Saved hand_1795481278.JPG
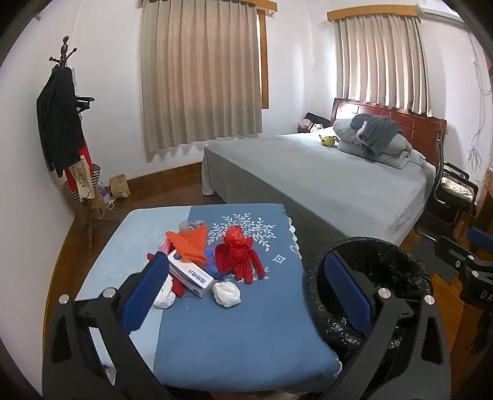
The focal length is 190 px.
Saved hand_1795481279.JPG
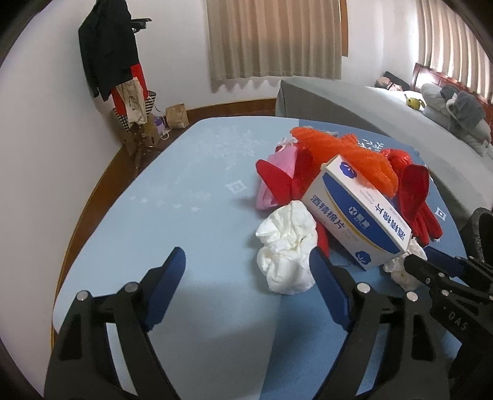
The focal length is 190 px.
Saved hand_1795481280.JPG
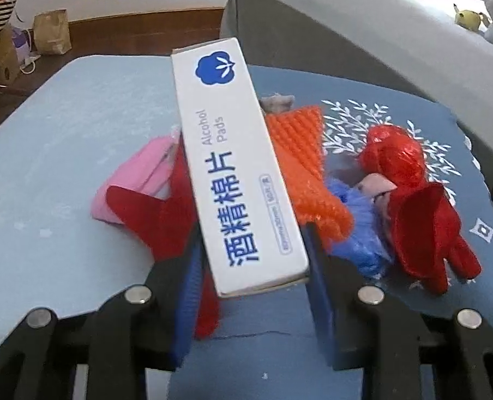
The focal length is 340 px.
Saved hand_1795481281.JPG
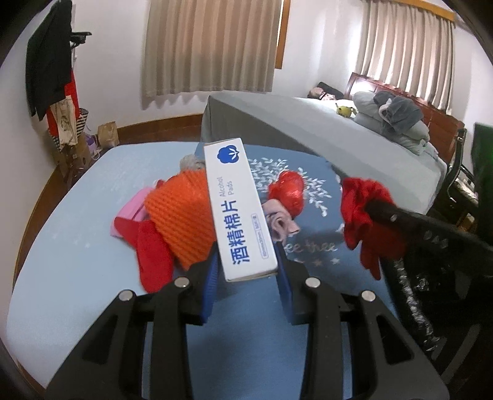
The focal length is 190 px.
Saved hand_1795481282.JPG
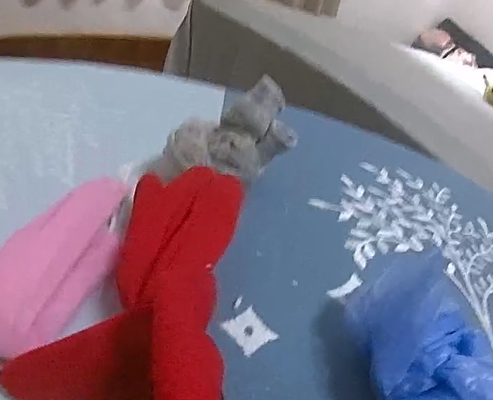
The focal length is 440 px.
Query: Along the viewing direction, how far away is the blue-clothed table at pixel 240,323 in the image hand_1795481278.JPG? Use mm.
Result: I'd say 306 mm.
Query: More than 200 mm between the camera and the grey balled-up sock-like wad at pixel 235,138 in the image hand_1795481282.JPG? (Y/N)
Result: Y
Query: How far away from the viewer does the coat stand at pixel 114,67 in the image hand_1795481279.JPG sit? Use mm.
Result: Estimated at 631 mm.
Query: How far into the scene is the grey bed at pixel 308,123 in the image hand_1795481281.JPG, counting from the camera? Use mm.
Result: Maybe 936 mm.
